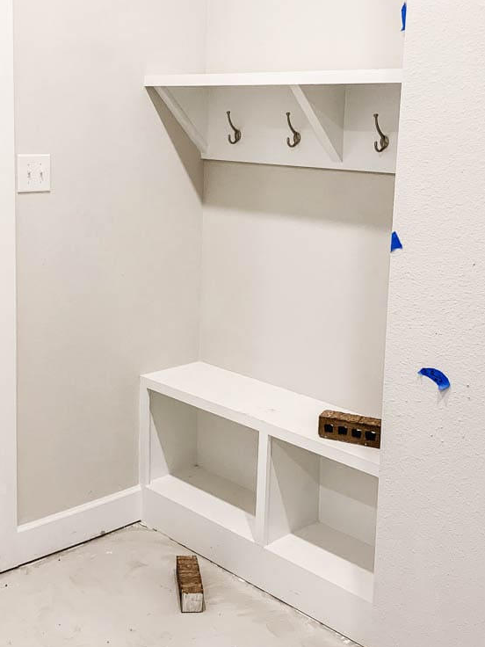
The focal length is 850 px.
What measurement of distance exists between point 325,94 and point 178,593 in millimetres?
1568

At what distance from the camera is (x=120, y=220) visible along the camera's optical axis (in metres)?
2.84

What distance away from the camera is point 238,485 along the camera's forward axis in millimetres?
3145

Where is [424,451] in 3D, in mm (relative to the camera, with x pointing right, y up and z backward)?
(406, -283, -1957)

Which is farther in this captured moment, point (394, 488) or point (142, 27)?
point (142, 27)

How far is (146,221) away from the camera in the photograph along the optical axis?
2.92 meters

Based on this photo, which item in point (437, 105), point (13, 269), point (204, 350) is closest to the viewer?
point (437, 105)

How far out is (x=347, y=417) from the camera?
2.51 metres

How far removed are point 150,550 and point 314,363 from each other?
851 millimetres

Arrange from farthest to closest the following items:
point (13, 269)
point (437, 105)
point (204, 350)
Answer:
point (204, 350) > point (13, 269) > point (437, 105)

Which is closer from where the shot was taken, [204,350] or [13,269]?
[13,269]

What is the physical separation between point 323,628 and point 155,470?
2.87ft

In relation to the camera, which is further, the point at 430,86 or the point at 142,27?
the point at 142,27

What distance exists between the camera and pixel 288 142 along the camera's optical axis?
2.67m

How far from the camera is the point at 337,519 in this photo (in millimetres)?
2815

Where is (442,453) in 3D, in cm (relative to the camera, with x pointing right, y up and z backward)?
(44, -28, -192)

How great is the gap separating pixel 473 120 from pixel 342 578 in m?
1.40

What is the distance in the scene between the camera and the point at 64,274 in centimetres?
272

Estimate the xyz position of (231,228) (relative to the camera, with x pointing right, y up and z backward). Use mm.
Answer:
(-39, 339, -3005)

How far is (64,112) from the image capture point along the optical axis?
2594mm

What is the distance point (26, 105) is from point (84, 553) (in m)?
1.48

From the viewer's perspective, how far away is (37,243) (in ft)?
8.61

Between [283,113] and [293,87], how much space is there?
1.09 feet
